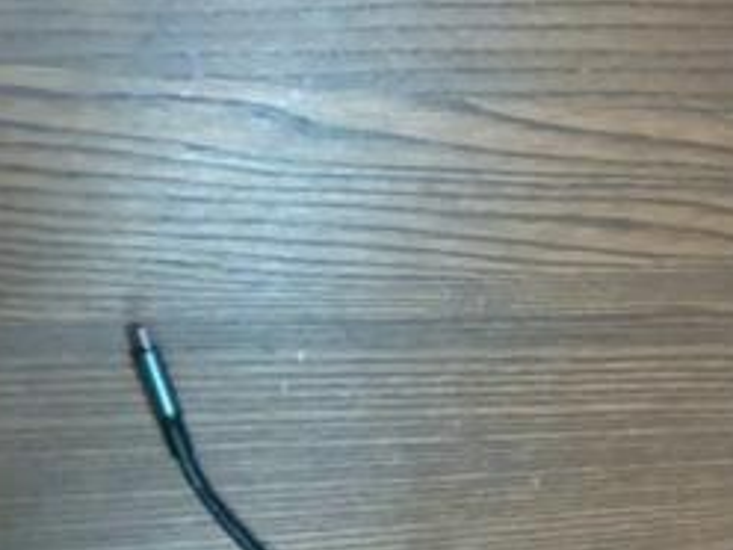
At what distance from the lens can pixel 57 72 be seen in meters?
0.290

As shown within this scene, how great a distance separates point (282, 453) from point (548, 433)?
9.6 cm

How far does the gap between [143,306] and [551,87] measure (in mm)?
155

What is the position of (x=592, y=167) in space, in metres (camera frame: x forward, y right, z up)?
(0.339, 0.081, 0.038)

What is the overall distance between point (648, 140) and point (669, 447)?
115 mm

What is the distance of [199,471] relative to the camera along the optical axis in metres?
0.304

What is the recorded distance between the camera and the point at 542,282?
335mm

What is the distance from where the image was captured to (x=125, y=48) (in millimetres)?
294

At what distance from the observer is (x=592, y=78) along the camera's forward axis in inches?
13.28

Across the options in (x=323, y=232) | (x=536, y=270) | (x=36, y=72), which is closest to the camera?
(x=36, y=72)

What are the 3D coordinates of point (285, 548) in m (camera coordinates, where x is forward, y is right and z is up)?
(0.314, -0.026, -0.090)

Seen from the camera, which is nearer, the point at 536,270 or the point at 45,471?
the point at 45,471

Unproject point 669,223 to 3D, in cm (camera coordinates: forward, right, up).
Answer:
(34.8, 11.2, 1.9)

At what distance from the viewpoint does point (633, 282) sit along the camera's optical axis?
34.6cm

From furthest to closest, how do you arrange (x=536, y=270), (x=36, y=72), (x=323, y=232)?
(x=536, y=270) > (x=323, y=232) > (x=36, y=72)

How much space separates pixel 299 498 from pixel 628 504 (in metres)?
0.125

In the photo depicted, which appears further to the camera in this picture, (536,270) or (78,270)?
(536,270)

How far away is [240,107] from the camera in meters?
0.304

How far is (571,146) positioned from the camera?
1.103 feet

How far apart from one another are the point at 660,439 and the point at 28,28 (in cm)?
25.4

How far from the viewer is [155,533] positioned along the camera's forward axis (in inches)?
11.89

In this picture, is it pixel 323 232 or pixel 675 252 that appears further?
pixel 675 252

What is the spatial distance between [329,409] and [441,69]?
0.387 feet
